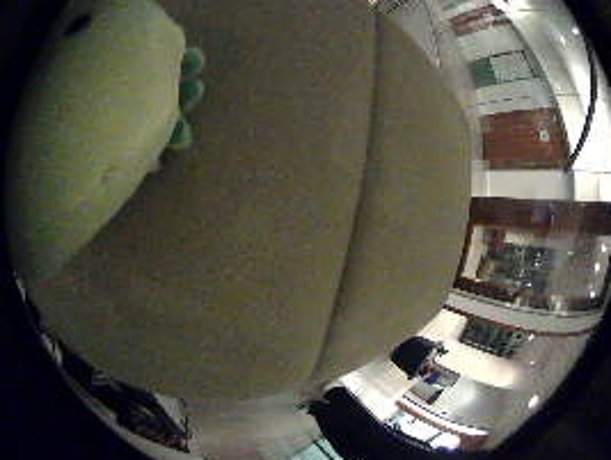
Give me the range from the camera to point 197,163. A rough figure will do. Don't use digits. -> one hundred two millimetres
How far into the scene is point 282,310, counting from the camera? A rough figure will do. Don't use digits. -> one hundred sixty-three millimetres
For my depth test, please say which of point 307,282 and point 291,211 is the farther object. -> point 307,282
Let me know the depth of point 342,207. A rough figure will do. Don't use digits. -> one hundred sixty-nine millimetres
